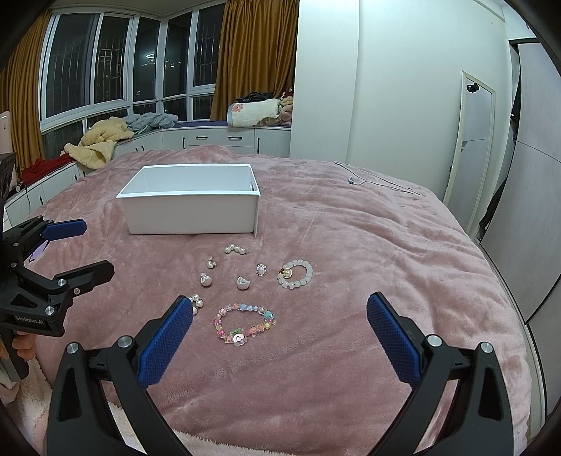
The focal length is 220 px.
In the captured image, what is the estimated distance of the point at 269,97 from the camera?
5.405ft

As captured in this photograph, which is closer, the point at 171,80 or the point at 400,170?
the point at 400,170

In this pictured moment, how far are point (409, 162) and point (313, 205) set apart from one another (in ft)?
3.767

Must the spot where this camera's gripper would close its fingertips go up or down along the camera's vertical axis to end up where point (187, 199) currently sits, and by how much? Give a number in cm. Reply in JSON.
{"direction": "up", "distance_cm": 9.8}

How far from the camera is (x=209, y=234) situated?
1.427ft

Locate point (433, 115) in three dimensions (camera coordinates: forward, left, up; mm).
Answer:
(1035, -1050, 805)

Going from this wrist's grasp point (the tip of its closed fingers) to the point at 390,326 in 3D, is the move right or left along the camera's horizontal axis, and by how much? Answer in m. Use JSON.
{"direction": "right", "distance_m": 0.047}

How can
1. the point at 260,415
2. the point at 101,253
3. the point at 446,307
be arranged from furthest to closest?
the point at 101,253
the point at 446,307
the point at 260,415

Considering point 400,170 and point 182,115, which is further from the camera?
point 182,115

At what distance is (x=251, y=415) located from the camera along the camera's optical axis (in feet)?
0.566

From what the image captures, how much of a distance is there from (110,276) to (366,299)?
12.91 inches

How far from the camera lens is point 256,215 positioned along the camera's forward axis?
0.426 metres

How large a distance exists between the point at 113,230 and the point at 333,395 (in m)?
0.532

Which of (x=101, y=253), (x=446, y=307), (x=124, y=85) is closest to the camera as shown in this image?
(x=446, y=307)

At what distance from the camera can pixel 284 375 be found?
0.714 feet

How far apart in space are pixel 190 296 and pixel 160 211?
18.1cm

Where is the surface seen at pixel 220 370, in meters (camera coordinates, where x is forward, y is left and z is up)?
(0.219, 0.074, -0.168)

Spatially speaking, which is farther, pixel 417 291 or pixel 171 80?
pixel 171 80

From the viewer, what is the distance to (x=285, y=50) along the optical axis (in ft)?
5.008

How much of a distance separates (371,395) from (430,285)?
8.73 inches

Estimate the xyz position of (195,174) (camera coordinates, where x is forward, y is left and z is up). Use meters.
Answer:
(0.501, 0.215, 0.149)

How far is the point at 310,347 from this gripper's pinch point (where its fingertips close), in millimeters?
167

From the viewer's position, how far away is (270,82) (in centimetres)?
182.1

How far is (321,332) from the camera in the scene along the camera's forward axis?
0.266m

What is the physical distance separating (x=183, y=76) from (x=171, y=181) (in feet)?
8.605

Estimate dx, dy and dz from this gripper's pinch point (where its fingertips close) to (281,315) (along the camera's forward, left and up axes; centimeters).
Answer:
(16.2, 0.0, -8.0)

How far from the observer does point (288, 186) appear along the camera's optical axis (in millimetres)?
646
